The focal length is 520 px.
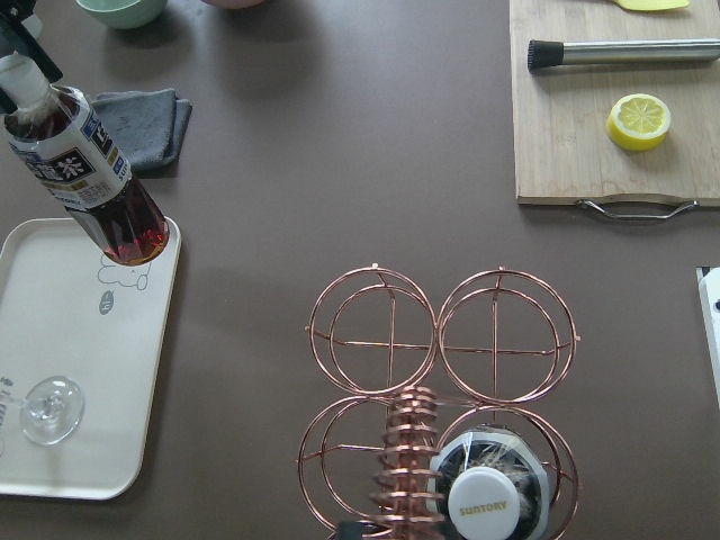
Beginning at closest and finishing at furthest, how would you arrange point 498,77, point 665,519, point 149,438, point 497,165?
1. point 665,519
2. point 149,438
3. point 497,165
4. point 498,77

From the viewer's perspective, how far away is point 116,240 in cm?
45.7

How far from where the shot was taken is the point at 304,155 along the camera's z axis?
2.052ft

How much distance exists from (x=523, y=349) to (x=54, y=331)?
500mm

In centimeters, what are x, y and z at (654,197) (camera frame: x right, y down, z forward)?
(30.2, -7.8, 53.7)

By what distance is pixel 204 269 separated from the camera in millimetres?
583

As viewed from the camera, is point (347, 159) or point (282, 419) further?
point (347, 159)

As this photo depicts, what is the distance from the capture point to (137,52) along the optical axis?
28.84 inches

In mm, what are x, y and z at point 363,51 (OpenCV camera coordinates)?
(4, -287, 677)

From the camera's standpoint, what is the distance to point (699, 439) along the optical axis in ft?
1.482

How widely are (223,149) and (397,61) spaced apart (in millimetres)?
246

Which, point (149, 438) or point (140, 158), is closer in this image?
point (149, 438)

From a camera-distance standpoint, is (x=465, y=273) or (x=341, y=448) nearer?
(x=341, y=448)

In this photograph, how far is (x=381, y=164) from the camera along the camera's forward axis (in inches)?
23.85

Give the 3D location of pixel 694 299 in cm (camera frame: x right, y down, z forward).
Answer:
(31.9, 2.6, 49.8)

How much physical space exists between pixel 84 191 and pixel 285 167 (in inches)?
10.12

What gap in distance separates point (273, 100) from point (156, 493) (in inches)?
18.43

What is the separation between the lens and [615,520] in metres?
0.437

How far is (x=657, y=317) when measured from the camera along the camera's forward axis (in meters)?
0.497

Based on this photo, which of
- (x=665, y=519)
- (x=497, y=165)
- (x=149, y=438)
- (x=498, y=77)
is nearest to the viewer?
(x=665, y=519)

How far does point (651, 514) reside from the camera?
43.5 centimetres

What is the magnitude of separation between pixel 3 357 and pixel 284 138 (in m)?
0.400

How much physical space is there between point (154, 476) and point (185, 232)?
0.866ft
